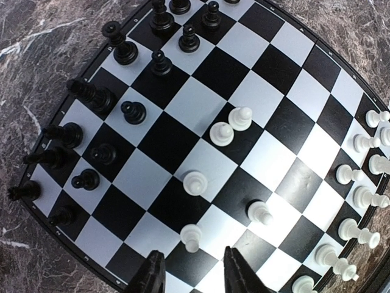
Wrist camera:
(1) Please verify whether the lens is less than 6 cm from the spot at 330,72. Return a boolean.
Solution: False
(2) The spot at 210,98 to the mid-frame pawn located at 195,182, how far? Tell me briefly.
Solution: Roughly 5.7 cm in a straight line.
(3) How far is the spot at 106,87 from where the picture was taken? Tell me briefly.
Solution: About 14.4 cm from the camera.
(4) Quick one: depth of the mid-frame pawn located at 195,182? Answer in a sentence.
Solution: I'd say 13.5 cm.
